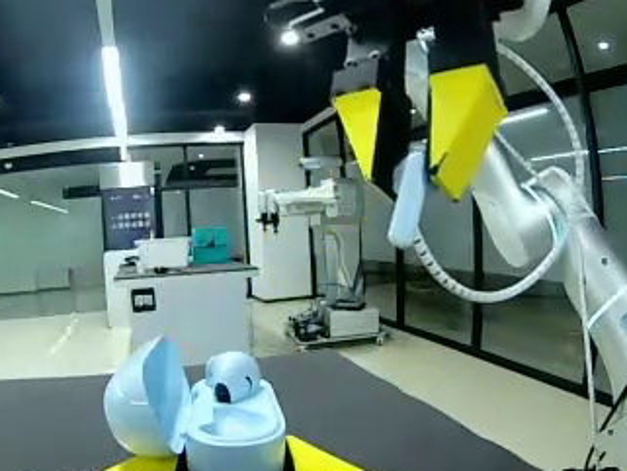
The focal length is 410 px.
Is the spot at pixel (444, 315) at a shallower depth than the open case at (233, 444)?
no
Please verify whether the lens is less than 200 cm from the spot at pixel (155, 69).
no
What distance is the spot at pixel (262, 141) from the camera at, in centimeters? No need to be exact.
477 cm
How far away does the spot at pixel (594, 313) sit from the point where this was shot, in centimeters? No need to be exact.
51 cm
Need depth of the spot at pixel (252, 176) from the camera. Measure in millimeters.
4787 mm
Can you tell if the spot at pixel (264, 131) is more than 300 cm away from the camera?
yes
